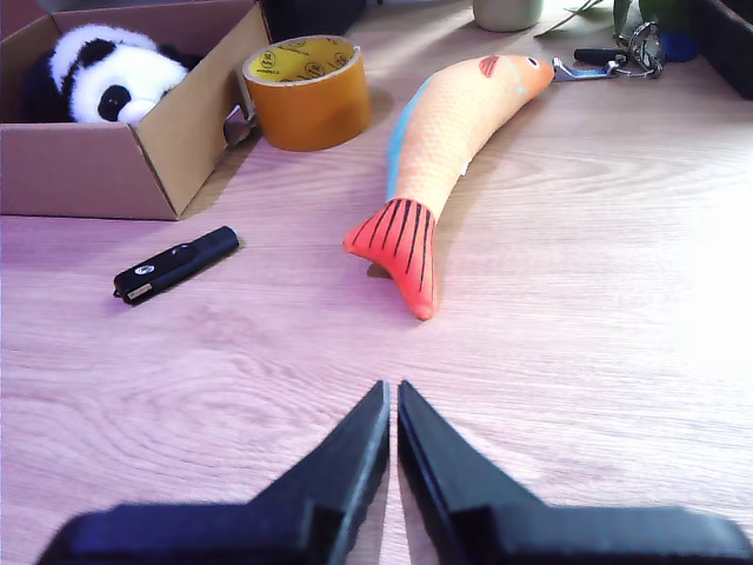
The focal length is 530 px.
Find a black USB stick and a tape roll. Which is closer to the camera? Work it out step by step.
Black USB stick: at (175, 263), depth ≈ 30.2 cm
Tape roll: at (304, 92), depth ≈ 35.9 cm
Comparison: 30.2 < 35.9
Answer: black USB stick
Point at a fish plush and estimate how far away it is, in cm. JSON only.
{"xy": [453, 141], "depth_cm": 30.5}
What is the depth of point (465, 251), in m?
0.297
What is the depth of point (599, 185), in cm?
32.5
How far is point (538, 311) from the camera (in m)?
0.261
